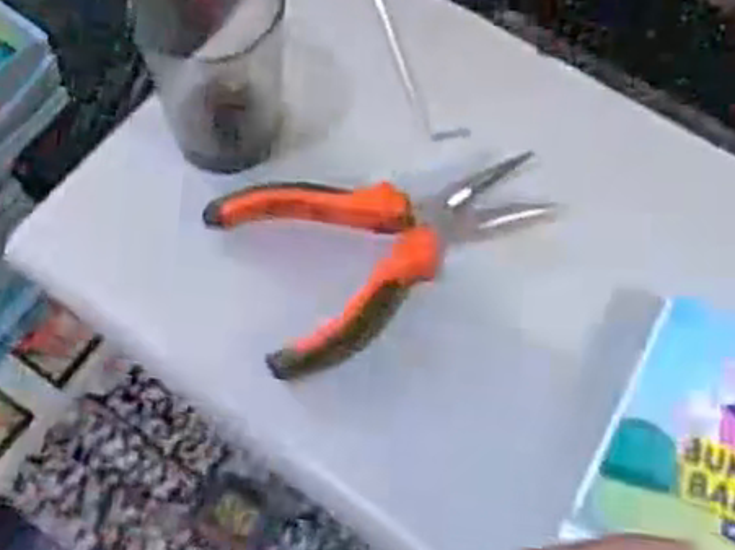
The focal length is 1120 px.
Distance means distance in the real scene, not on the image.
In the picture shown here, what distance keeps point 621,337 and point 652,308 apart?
0.018 m

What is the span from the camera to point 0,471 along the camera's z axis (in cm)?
120.0

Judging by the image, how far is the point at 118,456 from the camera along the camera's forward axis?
1.156 meters

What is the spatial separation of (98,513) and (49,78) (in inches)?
17.96

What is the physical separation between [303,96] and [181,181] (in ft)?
0.252

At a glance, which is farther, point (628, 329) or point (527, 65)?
point (527, 65)

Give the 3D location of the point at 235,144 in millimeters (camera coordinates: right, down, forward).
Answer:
(-63, -63, 529)

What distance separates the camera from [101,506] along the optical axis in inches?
44.92

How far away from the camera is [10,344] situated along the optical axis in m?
1.159

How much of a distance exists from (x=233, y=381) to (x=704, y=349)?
19.9 centimetres

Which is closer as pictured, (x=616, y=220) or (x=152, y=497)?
(x=616, y=220)

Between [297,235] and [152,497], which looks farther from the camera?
[152,497]

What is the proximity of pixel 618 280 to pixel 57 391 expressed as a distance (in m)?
0.825

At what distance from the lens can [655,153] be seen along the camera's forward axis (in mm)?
525

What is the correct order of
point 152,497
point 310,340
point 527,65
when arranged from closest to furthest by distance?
point 310,340
point 527,65
point 152,497

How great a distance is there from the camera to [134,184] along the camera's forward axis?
518 millimetres

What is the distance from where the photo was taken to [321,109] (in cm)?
54.5

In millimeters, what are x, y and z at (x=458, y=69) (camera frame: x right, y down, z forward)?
(46, -104, 565)

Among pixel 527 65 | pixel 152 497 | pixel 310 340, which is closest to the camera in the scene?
pixel 310 340

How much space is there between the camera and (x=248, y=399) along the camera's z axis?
49.6 cm

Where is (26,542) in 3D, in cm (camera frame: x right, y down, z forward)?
(-34.8, 27.4, 113.6)

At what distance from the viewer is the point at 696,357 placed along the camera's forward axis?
481mm

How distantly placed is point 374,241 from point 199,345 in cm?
9.2
